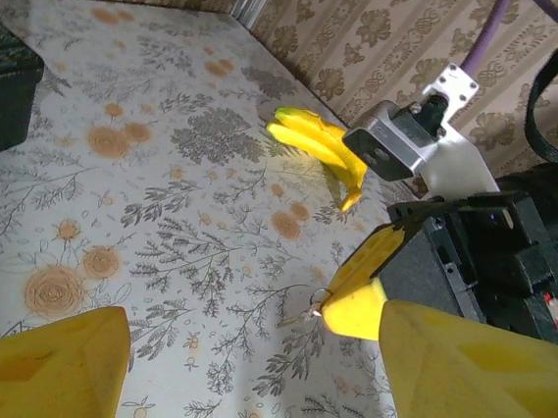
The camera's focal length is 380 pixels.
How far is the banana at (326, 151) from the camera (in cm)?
53.4
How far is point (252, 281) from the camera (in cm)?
37.6
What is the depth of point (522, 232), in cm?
16.7
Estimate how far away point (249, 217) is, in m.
0.434
